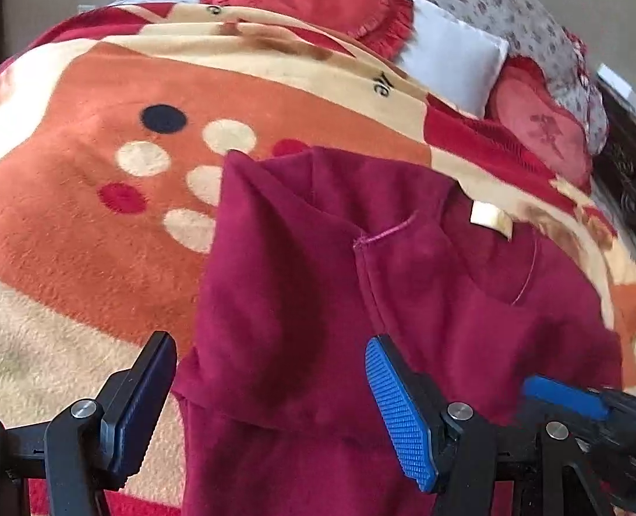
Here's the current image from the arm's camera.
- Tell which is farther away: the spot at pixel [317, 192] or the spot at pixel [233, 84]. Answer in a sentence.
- When the spot at pixel [317, 192] and the spot at pixel [233, 84] are compared by camera distance, the farther is the spot at pixel [233, 84].
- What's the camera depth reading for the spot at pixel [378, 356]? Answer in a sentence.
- The camera depth at the spot at pixel [378, 356] is 111 mm.
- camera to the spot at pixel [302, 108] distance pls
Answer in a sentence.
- The range from the camera to the spot at pixel [302, 108] is 287 mm.
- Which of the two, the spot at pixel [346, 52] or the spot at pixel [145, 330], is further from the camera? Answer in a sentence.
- Comparing the spot at pixel [346, 52] with the spot at pixel [145, 330], the object at greater depth is the spot at pixel [346, 52].
